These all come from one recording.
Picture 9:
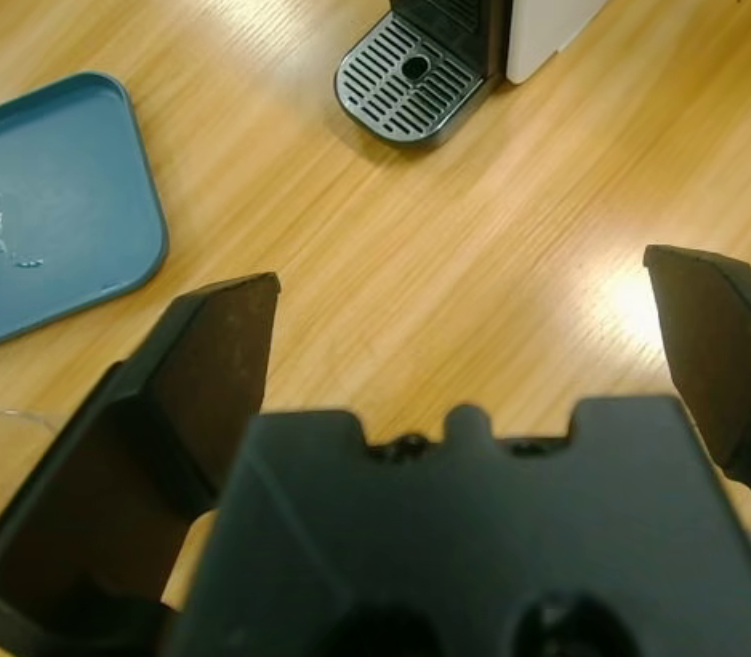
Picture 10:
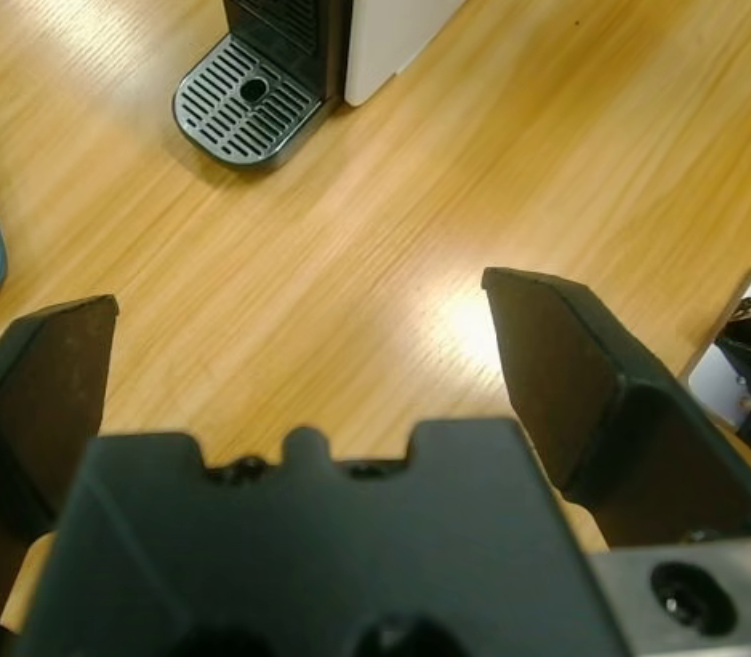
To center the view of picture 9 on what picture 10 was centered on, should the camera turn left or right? Right.
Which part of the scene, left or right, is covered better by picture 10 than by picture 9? Right.
